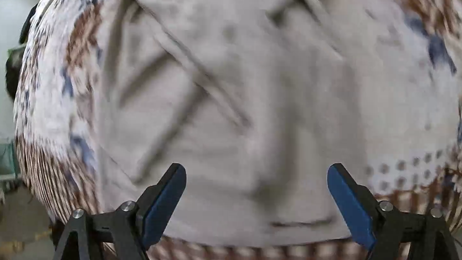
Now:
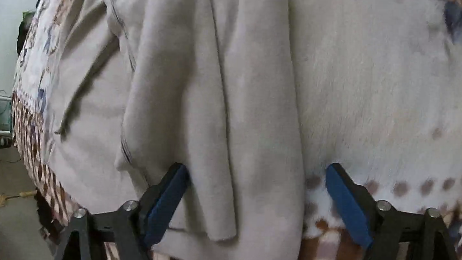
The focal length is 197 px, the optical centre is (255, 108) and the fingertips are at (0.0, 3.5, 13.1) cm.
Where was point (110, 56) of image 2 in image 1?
[194, 104]
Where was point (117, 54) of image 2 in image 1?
[205, 102]
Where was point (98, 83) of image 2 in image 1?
[187, 129]
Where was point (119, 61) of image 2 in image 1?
[209, 108]
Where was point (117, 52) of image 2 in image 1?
[204, 100]
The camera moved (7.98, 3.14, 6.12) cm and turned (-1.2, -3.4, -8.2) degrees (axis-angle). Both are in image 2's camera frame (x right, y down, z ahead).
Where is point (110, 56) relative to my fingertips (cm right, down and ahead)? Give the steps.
Match in image 1: (194, 104)
Lens distortion: too large to triangulate
Depth by eye ≈ 14.1 cm
Right of the camera ≈ -13.5 cm
Down from the camera ≈ -4.8 cm
Offset = (right, down, depth) - fingertips = (-13.5, -4.8, 14.1) - (0.0, 3.5, 13.1) = (-13.5, -8.3, 1.0) cm
Would the fingertips close on that exact spot? no
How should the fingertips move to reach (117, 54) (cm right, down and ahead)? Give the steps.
Match in image 1: (205, 102)
Lens distortion: too large to triangulate
Depth by eye ≈ 13.9 cm
Right of the camera ≈ -12.3 cm
Down from the camera ≈ -4.8 cm
Offset = (right, down, depth) - fingertips = (-12.3, -4.8, 13.9) - (0.0, 3.5, 13.1) = (-12.3, -8.3, 0.8) cm
Would the fingertips close on that exact spot? no
